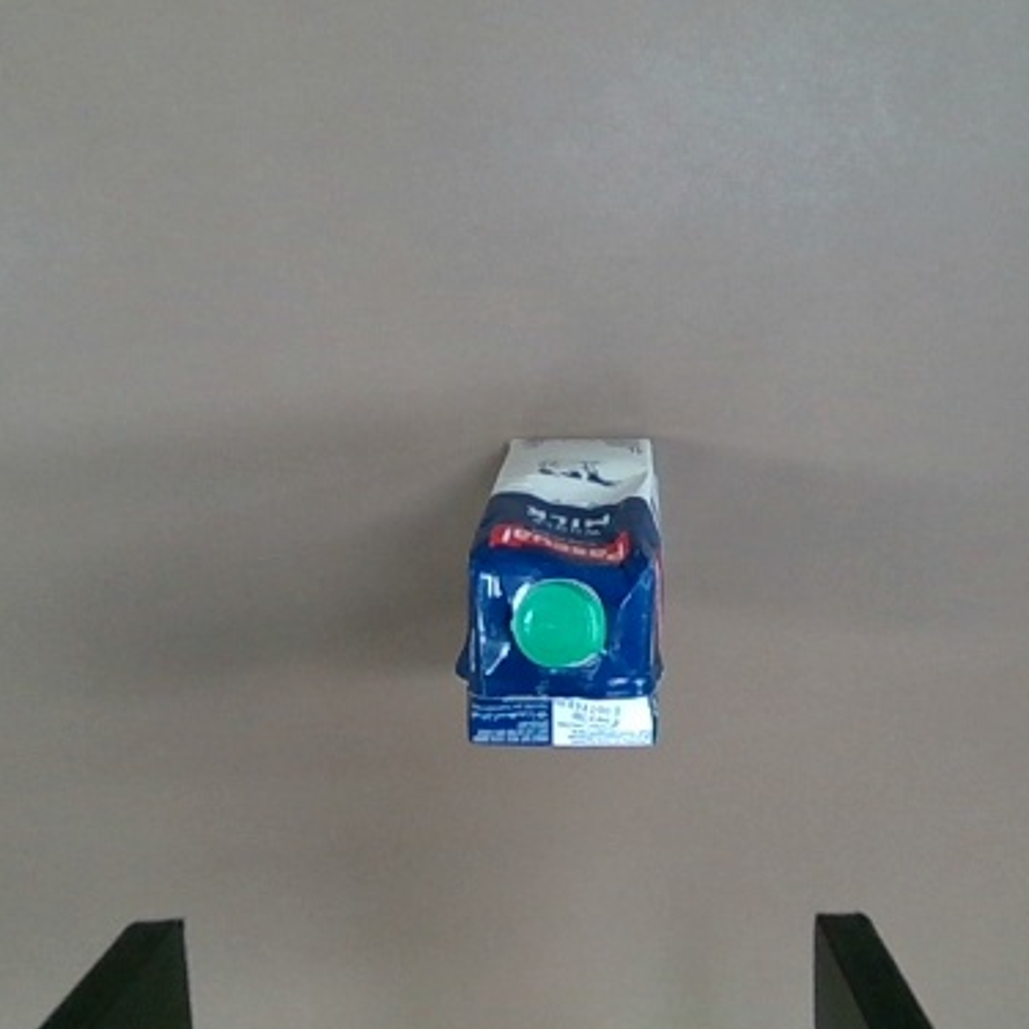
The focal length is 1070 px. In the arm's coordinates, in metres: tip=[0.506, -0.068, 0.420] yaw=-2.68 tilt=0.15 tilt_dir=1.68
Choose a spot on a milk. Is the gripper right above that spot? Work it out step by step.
Milk: at (561, 599)
Where the gripper would land: (576, 500)
Error right in the image ≈ -0.002 m
Error up in the image ≈ -0.017 m
Image right, in the arm's axes = (cos(yaw), sin(yaw)) = (cos(-2.68), sin(-2.68)) = (-0.895, -0.445)
Image up, in the arm's axes = (-sin(yaw), cos(yaw)) = (0.445, -0.895)
Move = error right × image right + error up × image up = -0.002 × (-0.895, -0.445) + (-0.017) × (0.445, -0.895) = (-0.006, 0.016) m
Target = tip + move = (0.506, -0.068) + (-0.006, 0.016) = (0.500, -0.052) m
Length of the move = √((-0.006)² + 0.016²) = 0.017 m
Lined up (within 0.02 m)? 0.017 < 0.02, so yes
